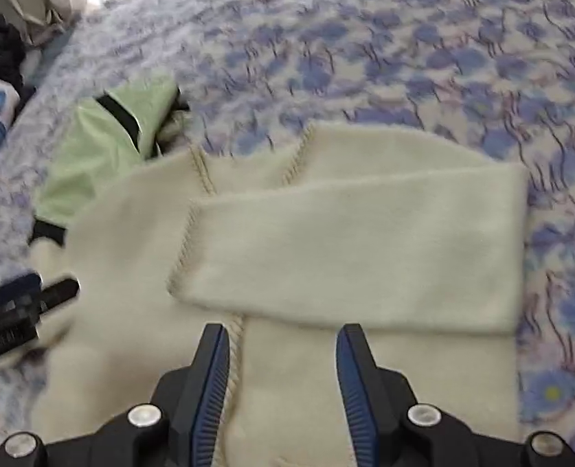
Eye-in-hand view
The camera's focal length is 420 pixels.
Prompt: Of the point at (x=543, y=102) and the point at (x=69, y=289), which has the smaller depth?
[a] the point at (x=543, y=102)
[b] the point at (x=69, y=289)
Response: [b] the point at (x=69, y=289)

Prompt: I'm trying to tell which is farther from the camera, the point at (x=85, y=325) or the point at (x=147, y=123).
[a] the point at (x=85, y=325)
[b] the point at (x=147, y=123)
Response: [b] the point at (x=147, y=123)

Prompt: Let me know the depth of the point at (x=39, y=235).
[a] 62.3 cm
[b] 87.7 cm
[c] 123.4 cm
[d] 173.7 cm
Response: [a] 62.3 cm

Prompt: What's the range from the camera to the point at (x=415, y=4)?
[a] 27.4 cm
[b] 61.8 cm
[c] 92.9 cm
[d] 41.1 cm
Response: [b] 61.8 cm

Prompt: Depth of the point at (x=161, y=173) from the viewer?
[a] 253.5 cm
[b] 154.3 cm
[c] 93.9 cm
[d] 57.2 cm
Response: [d] 57.2 cm

